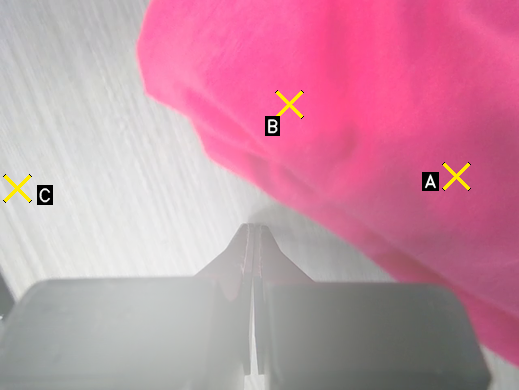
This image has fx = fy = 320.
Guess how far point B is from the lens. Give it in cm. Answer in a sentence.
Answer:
That's 9.2cm.
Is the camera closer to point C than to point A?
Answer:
no
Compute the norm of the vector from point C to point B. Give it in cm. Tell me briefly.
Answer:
Around 17.0cm.
